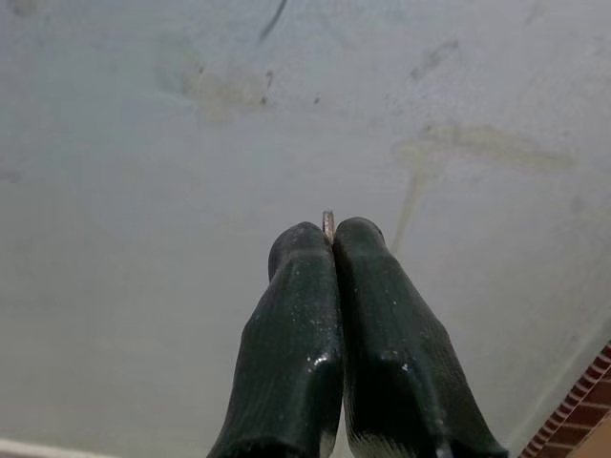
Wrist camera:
What's the camera depth reading for the surface at (x=371, y=260)? Round it.
0.08 m
i need the depth for the surface at (x=233, y=97)
Round it.
0.41 m
Could you estimate how far the surface at (x=445, y=210) is from the camera? Round it.
0.45 m
I'd like the distance from the camera to the surface at (x=164, y=218). Round it.
0.49 m
How far off is the surface at (x=167, y=85) from whoever took this picture? Round it.
0.41 m
i need the depth for the surface at (x=561, y=442)
Round it.
0.58 m
Depth reading at the surface at (x=358, y=27)? Round it.
0.37 m
